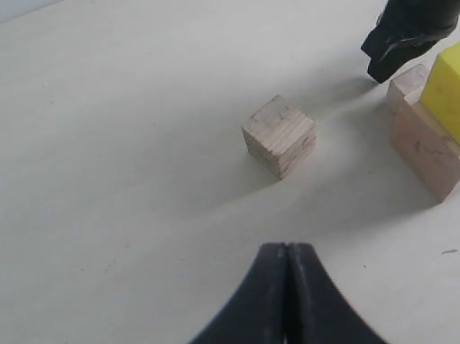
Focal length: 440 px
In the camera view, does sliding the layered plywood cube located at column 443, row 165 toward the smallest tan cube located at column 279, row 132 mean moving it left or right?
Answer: left
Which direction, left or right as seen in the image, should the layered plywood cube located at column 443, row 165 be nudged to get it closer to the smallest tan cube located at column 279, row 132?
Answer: left
